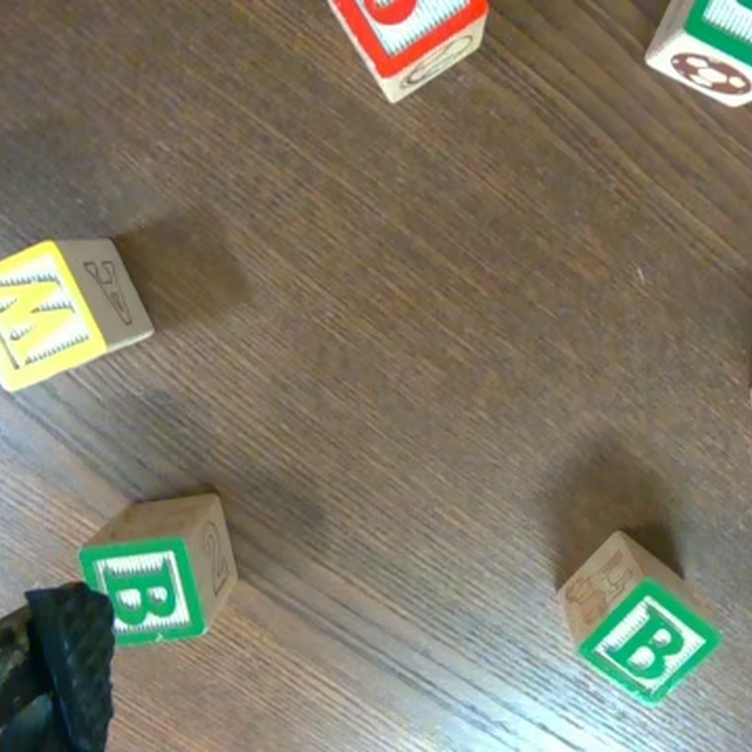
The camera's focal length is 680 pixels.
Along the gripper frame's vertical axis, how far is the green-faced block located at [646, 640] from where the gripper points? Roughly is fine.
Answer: down 3 in
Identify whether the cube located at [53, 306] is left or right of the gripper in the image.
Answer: left
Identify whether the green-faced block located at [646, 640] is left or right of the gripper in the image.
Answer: right
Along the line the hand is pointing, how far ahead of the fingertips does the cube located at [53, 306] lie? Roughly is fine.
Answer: 3 in
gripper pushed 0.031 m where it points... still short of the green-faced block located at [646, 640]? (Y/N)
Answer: Y
